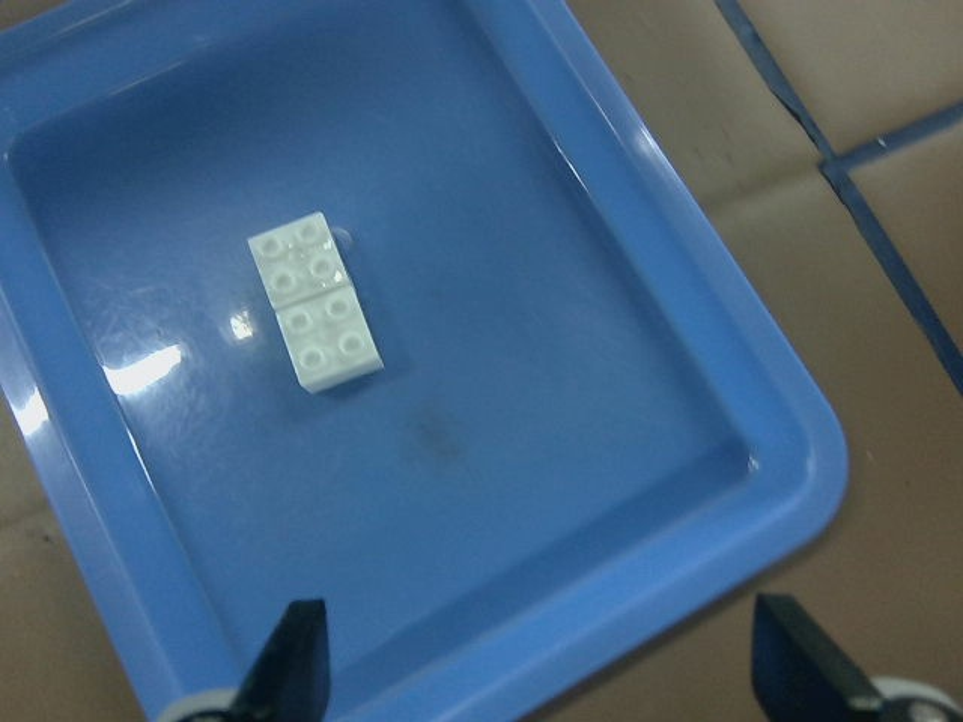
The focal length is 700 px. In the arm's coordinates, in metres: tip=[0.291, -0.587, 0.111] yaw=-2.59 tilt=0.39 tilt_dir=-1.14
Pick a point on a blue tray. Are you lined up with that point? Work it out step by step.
Blue tray: at (590, 439)
Where the gripper would land: (503, 591)
Offset right in the image ≈ 0.037 m
Offset up in the image ≈ 0.058 m
Image right, in the arm's axes = (cos(yaw), sin(yaw)) = (cos(-2.59), sin(-2.59)) = (-0.852, -0.524)
Image up, in the arm's axes = (-sin(yaw), cos(yaw)) = (0.524, -0.852)
Move = offset right × image right + offset up × image up = 0.037 × (-0.852, -0.524) + 0.058 × (0.524, -0.852) = (-0.001, -0.069) m
Goal = tip + move = (0.291, -0.587) + (-0.001, -0.069) = (0.290, -0.656) m
Length of the move = √((-0.001)² + (-0.069)²) = 0.069 m
Lined up (within 0.02 m)? 0.069 ≥ 0.02, so no
